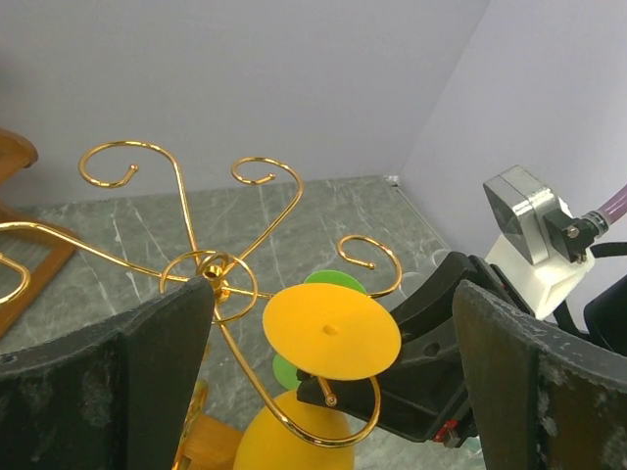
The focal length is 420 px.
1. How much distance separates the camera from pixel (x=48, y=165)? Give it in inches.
25.3 inches
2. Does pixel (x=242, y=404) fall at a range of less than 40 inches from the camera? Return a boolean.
true
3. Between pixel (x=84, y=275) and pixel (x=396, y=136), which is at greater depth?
pixel (x=396, y=136)
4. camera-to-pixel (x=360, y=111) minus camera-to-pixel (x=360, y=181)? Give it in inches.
-5.4 inches
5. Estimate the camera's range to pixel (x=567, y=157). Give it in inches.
27.3 inches
